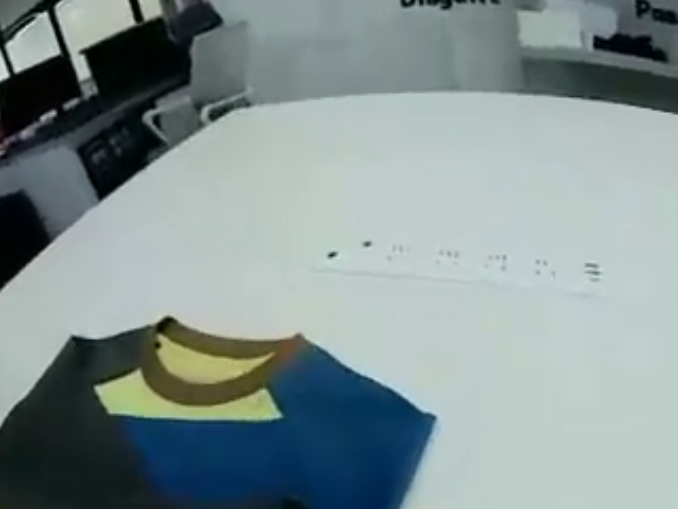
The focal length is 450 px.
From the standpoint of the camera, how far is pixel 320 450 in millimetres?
229

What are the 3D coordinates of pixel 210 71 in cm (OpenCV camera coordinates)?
(-61.3, -93.7, 204.5)

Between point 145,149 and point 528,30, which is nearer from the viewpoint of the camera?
point 528,30

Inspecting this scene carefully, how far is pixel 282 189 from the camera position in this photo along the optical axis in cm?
55.1

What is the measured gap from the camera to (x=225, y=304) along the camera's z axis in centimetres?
36.9

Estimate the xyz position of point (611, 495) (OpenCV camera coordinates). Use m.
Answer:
(0.146, 0.117, 0.177)

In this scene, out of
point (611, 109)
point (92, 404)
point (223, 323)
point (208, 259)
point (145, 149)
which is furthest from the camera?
point (145, 149)

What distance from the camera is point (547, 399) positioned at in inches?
9.32

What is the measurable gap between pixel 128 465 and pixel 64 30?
440.8 cm

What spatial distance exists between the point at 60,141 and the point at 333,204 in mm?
1830

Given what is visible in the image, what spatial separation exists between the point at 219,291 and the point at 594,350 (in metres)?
0.31

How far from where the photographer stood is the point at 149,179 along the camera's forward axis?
28.33 inches

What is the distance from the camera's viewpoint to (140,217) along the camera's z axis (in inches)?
22.74

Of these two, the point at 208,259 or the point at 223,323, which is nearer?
the point at 223,323

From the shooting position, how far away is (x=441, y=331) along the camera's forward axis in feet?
0.99

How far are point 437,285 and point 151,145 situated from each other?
7.206 feet

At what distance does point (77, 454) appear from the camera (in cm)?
24.0

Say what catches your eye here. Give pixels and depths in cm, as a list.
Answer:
- white tabletop (619, 412): 21.7 cm
